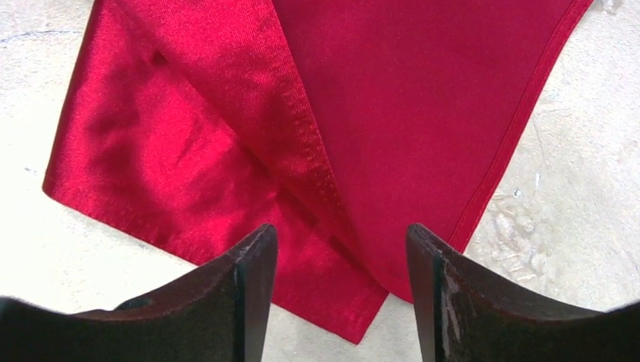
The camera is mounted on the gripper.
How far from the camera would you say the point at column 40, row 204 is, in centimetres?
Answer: About 17.2 centimetres.
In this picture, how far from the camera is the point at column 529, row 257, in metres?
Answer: Looks like 0.186 metres.
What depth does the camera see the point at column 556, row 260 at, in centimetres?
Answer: It's about 18.7 centimetres away.
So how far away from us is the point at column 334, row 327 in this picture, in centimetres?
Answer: It's 17.9 centimetres away.
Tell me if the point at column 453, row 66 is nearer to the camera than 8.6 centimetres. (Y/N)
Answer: N
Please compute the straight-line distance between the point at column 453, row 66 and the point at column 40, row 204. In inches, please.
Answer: About 7.7 inches apart.
